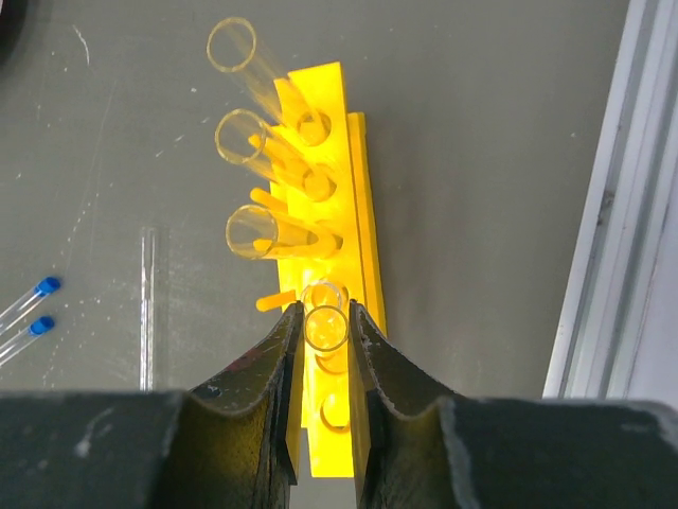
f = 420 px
The photo places the metal rail at (609,211) at a depth of 304 mm.
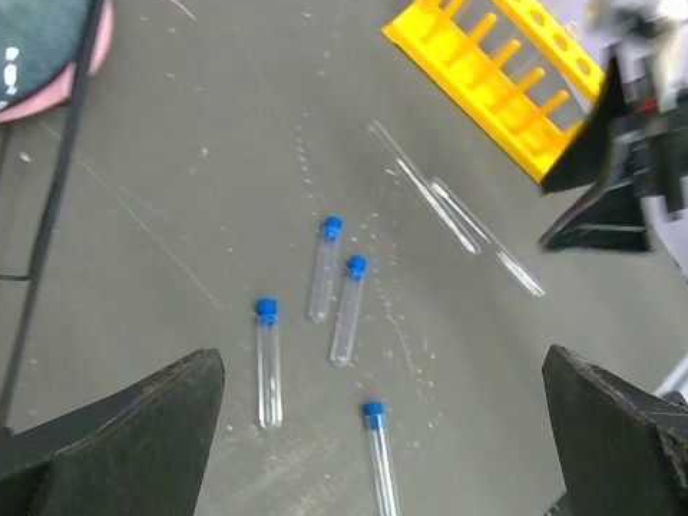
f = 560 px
The photo places the spot at pixel (465,108) at a depth of 566 mm.
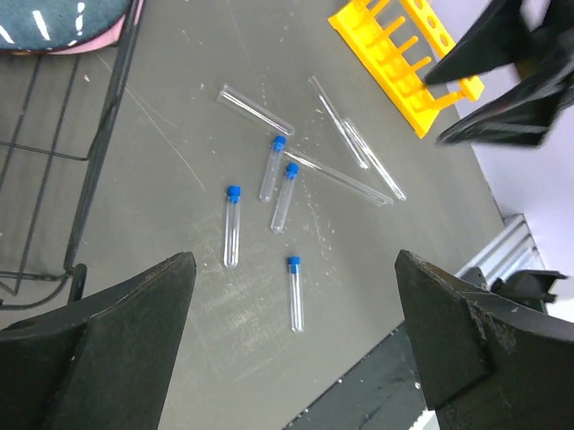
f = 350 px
The photo places the spot at pixel (232,283) at a depth of 367 mm.
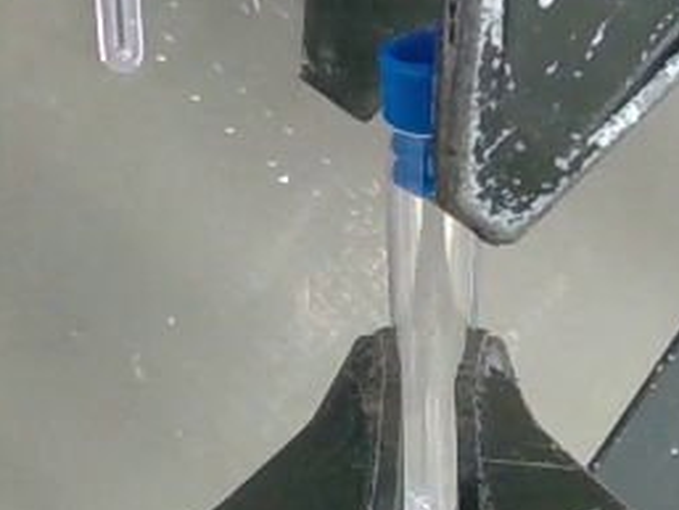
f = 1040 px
The photo places the spot at pixel (19,498) at a depth of 290 mm.
